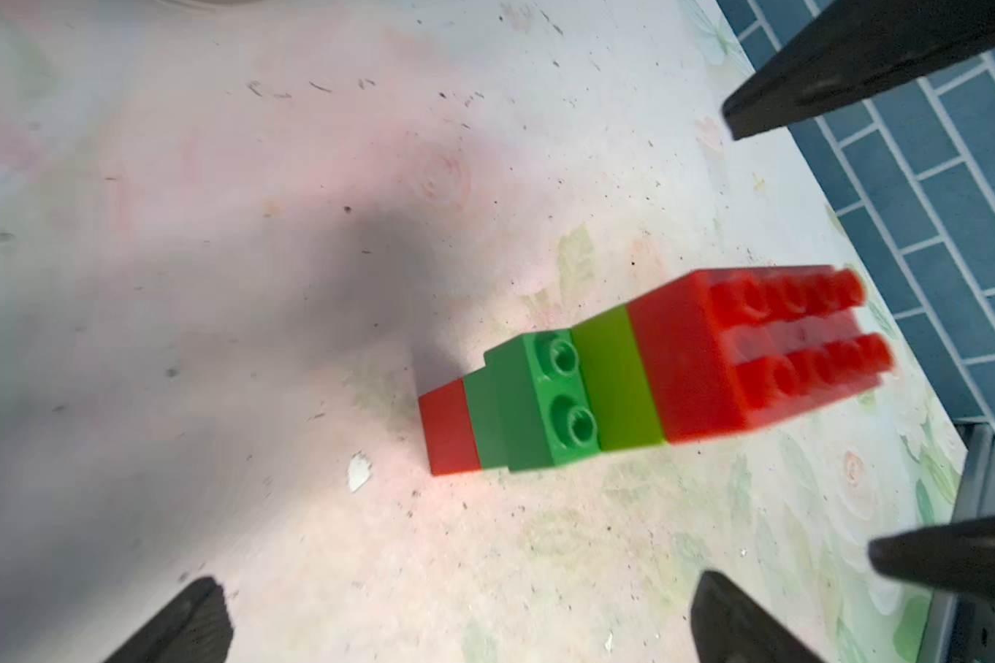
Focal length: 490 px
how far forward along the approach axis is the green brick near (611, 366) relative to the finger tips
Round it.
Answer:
3 cm
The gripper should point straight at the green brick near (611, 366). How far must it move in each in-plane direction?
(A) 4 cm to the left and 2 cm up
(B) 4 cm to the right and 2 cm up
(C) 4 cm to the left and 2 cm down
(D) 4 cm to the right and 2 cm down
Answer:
(B) 4 cm to the right and 2 cm up
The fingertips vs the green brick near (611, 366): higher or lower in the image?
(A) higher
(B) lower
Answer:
(B) lower
